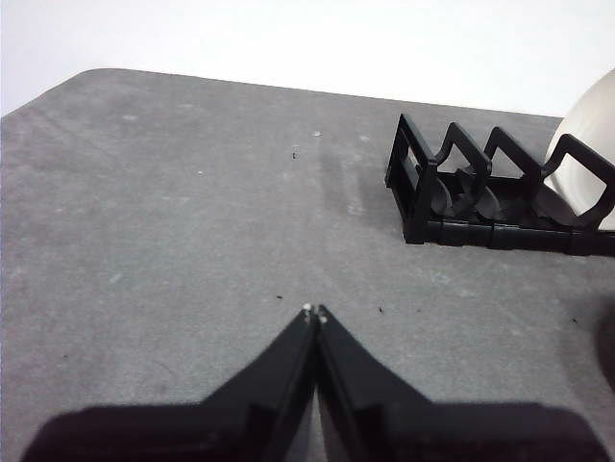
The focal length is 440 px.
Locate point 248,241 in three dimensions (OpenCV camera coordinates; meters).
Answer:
(-0.055, 0.008, 0.364)

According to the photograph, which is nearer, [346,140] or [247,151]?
[247,151]

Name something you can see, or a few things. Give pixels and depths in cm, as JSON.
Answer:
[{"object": "cream-white plate", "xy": [588, 124], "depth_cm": 47.2}]

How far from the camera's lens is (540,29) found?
2.306 feet

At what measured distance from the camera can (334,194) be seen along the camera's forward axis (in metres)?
0.45

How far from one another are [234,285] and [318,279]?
0.06m

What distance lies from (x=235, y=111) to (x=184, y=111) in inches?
2.72

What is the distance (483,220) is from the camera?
0.39 m

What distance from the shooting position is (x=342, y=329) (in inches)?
4.43

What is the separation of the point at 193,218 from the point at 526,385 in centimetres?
28.3

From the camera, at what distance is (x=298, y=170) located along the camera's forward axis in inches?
19.02

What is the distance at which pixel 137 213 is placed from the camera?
38.0 cm

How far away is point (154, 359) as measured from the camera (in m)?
0.26

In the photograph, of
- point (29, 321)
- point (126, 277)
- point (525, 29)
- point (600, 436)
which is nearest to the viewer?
point (600, 436)

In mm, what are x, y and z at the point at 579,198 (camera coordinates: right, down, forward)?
(274, -34, 453)

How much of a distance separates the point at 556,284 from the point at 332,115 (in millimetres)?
401

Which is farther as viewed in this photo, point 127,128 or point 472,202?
point 127,128

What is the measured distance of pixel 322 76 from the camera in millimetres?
738
